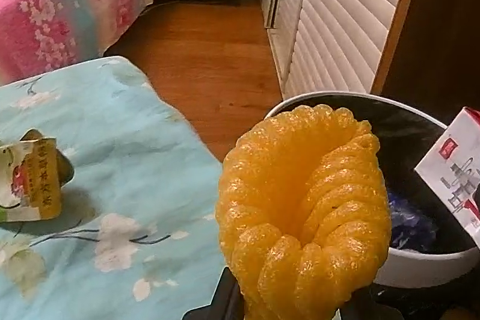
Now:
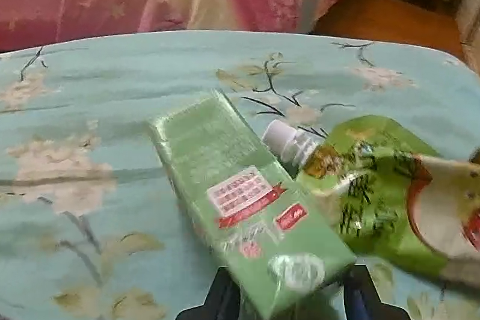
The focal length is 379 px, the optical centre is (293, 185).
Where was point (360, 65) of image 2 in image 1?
[24, 97]
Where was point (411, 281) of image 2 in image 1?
out of view
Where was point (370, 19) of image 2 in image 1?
[173, 32]
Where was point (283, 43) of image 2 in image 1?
out of view
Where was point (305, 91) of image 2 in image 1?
out of view
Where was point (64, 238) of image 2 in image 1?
out of view
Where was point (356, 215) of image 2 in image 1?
out of view
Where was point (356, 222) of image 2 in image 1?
out of view
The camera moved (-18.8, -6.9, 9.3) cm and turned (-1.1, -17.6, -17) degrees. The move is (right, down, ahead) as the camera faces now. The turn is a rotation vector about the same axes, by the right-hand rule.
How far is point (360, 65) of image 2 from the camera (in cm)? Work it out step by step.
Same point in image 1: (24, 97)
Lens distortion: too large to triangulate
Estimated depth ~ 28.5 cm
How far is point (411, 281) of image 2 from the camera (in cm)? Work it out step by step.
Same point in image 1: out of view, so can't triangulate
Estimated depth ~ 16.1 cm
